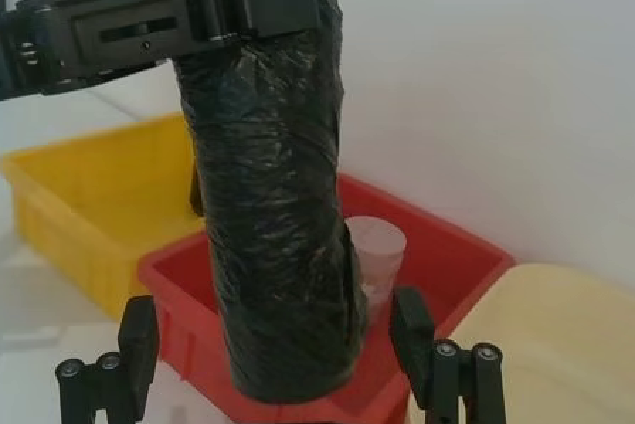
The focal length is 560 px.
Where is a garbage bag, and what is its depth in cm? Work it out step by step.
Location: (262, 98)
Endpoints: (197, 156), (338, 130)
Apparent size = √((338 − 197)² + (156 − 130)²) = 143 px
Physical size ≈ 4.4 cm
Depth = focal length × physical size / apparent size = 560 × 4.4 / 143 = 17.2 cm
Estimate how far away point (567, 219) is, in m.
0.42
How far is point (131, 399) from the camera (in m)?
0.14
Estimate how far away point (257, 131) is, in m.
0.16
